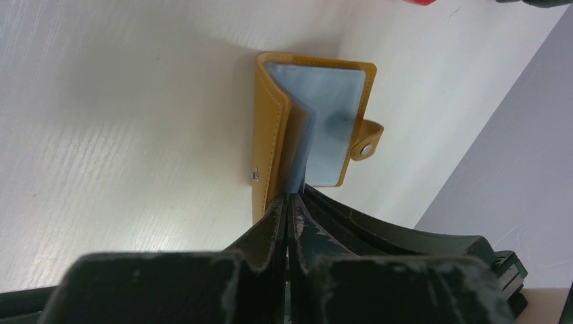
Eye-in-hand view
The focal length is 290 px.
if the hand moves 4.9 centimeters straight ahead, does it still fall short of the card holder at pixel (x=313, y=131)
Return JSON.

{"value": false}

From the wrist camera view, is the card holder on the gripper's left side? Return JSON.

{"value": false}

